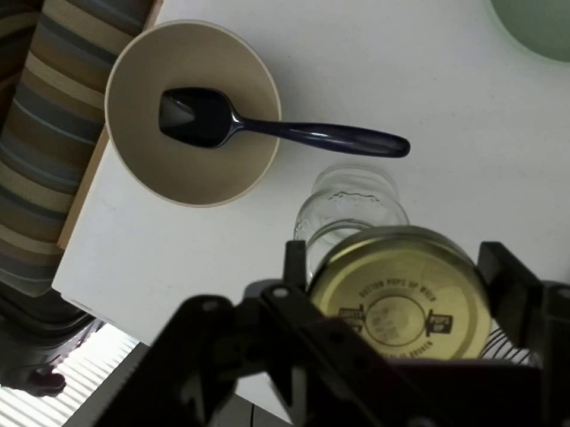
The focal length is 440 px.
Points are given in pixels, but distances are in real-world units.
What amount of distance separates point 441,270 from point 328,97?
11.31 inches

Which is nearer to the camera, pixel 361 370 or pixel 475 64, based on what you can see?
pixel 361 370

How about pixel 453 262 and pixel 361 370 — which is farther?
pixel 453 262

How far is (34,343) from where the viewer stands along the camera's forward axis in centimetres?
78.6

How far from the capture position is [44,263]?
0.56 metres

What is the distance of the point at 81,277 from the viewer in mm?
498

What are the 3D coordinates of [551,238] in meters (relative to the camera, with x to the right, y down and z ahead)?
(0.253, 0.024, 0.396)

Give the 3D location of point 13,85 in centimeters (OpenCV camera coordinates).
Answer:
(-32.6, -15.4, 55.1)

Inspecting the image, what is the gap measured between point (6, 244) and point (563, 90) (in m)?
0.63

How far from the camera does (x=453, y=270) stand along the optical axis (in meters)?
0.14

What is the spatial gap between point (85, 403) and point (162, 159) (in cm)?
65.6

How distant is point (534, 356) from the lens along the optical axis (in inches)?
4.13

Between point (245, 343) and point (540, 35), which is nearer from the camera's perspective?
point (245, 343)

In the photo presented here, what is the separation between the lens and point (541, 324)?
10.0 centimetres

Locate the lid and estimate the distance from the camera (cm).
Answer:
[396, 321], 14.7 cm

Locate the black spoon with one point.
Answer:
(292, 128)

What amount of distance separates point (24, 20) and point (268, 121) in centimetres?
45.5

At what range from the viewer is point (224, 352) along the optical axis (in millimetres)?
112

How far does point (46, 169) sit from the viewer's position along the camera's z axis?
526 millimetres
